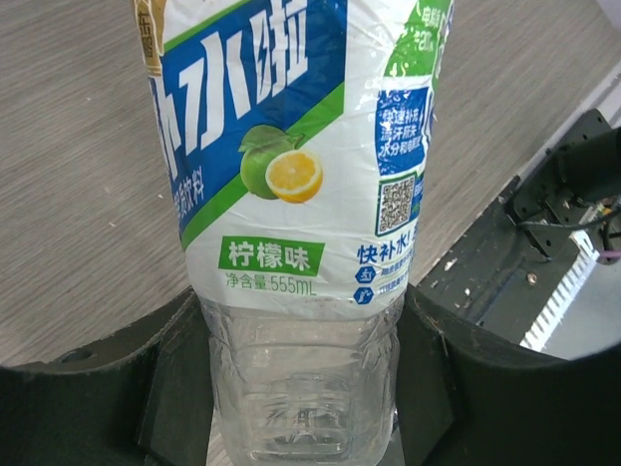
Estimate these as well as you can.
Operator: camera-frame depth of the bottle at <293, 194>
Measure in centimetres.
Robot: 8.3 cm
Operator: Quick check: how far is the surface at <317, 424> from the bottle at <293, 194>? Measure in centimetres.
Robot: 7.1 cm
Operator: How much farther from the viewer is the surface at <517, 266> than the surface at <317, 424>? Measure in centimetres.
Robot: 24.6 cm
